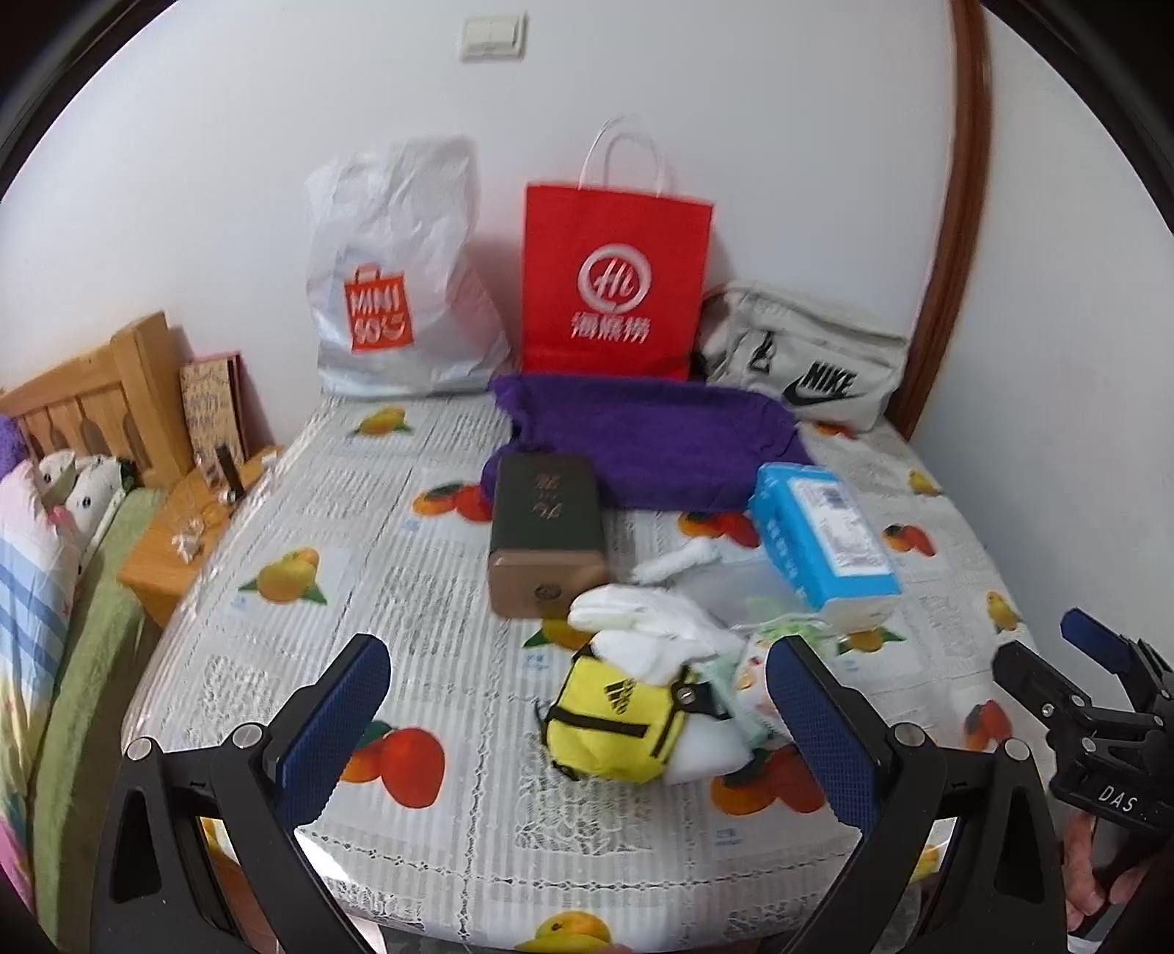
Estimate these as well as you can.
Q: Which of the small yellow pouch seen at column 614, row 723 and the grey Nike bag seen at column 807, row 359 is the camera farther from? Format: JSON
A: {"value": "grey Nike bag"}
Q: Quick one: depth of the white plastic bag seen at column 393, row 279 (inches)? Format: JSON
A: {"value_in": 16.3}
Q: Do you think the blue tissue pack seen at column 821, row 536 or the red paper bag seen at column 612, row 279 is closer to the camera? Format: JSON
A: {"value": "blue tissue pack"}
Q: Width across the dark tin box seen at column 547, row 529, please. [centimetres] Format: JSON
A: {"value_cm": 7.8}
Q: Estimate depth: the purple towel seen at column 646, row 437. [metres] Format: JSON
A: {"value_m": 0.513}
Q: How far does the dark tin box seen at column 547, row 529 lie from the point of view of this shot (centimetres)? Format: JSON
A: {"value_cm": 30.5}
